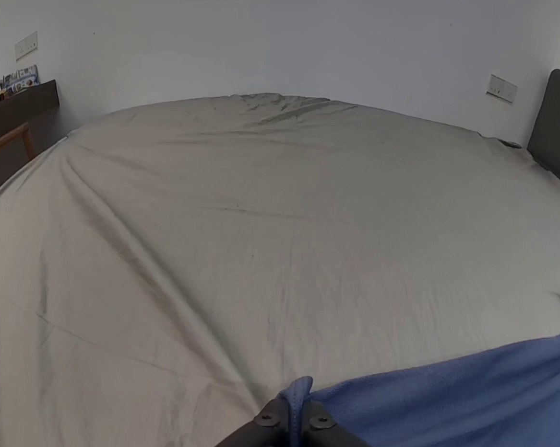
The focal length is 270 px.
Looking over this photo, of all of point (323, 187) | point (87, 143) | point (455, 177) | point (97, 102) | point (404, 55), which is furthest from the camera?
point (97, 102)

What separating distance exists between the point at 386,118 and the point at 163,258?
0.875 m

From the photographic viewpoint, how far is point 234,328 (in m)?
0.190

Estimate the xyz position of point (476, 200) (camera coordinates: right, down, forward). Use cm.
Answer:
(34.4, -5.9, 40.5)

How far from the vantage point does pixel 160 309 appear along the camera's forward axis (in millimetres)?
201

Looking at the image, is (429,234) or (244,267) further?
(429,234)

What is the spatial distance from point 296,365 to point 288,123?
2.021ft

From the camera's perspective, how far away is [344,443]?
0.059 m

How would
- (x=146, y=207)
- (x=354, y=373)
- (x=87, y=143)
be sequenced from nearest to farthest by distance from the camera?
(x=354, y=373) → (x=146, y=207) → (x=87, y=143)

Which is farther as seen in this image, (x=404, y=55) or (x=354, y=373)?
(x=404, y=55)

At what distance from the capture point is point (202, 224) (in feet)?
0.984

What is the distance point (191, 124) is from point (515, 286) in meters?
0.743

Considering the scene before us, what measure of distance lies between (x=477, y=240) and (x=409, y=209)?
0.340ft

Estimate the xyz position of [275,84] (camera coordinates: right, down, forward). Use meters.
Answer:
(-0.026, -0.553, 1.009)

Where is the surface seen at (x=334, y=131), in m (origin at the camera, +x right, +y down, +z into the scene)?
(0.128, -0.229, 0.642)

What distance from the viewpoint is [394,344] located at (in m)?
0.179

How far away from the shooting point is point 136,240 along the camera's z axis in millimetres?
275

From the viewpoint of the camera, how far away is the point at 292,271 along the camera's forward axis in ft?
0.794

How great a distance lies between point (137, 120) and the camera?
79.0 centimetres

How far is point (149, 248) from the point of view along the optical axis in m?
0.264

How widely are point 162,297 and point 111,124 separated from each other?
0.860 m

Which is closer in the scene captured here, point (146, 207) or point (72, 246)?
point (72, 246)

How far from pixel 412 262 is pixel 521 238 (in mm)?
249
